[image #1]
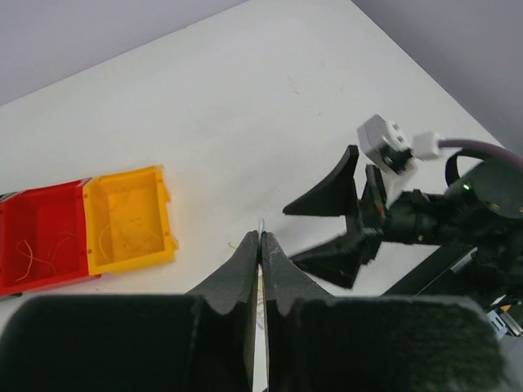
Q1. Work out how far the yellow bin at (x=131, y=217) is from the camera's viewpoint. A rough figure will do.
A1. Approximately 56 cm.

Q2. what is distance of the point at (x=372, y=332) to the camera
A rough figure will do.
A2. Somewhere near 3 cm.

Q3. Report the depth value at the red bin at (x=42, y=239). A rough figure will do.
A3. About 53 cm.

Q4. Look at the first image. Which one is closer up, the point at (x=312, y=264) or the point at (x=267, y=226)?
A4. The point at (x=312, y=264) is nearer.

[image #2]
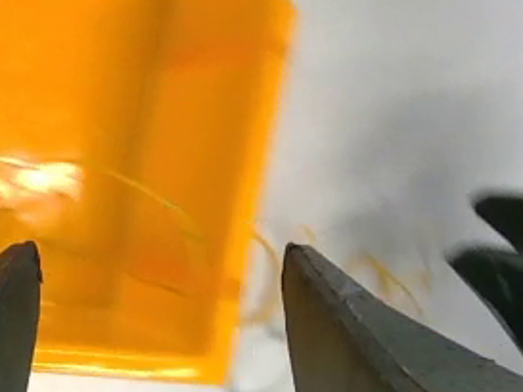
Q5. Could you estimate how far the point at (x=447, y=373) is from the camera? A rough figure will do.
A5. It's 9 cm away.

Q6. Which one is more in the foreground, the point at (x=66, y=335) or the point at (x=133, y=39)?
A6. Closer: the point at (x=66, y=335)

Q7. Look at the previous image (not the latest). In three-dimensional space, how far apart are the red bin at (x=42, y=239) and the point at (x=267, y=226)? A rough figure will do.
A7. Somewhere around 38 cm.

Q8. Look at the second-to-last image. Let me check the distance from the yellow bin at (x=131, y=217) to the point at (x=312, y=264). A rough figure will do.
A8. They're about 36 cm apart.

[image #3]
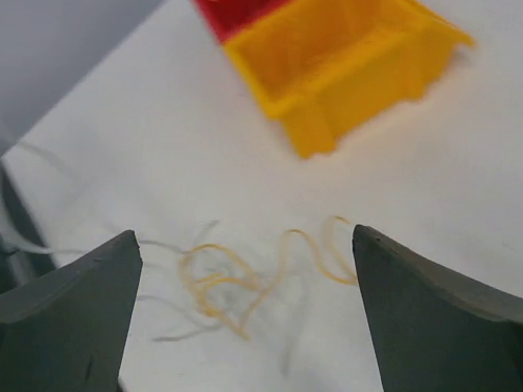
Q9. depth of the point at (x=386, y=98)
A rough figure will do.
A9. It's roughly 35 cm from the lens.

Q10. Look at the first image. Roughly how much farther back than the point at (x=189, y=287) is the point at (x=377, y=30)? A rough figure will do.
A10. Roughly 25 cm.

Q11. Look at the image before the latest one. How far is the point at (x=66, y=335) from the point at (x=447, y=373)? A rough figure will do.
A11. Roughly 18 cm in a straight line.

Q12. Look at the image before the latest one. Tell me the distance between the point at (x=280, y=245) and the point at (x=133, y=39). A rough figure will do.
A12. Approximately 12 cm.

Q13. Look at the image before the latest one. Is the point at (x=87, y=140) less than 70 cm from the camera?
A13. Yes.

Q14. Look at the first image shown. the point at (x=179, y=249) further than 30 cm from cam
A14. Yes.

